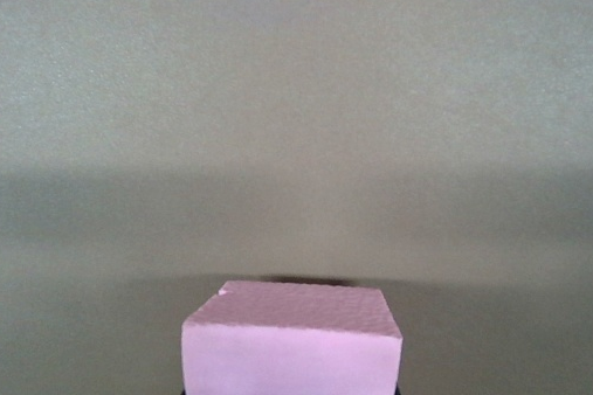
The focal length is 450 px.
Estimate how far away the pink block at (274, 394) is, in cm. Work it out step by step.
Physical span ~ 5.6 cm
Edge pixels: (186, 394), (393, 394)
Span in pixels = 393 - 186 = 207 px
Distance = focal length * physical span / span in pixels = 450 * 5.6 / 207 = 12.2 cm
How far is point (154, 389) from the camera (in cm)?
20.7
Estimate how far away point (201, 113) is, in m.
0.182
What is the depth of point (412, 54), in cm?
17.7
